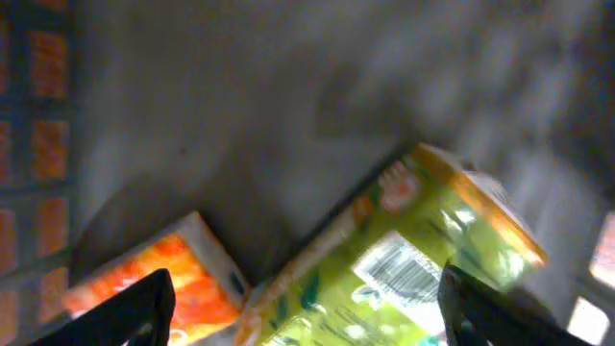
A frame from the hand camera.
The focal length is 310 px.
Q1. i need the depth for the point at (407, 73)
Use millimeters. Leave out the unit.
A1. 135

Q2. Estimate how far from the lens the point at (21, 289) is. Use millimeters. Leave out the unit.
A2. 140

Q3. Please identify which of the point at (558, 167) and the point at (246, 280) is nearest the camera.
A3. point at (558, 167)

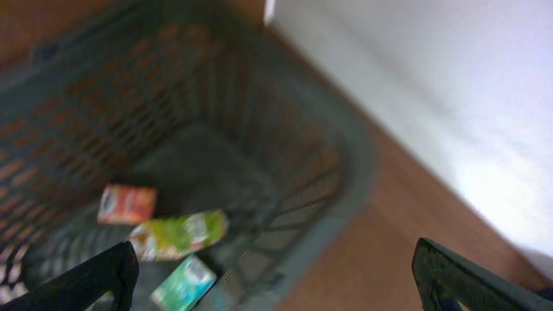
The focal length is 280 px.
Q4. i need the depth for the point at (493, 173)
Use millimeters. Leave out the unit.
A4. 489

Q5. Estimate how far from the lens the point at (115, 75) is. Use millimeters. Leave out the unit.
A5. 314

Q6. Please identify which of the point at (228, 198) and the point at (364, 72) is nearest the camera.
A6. point at (228, 198)

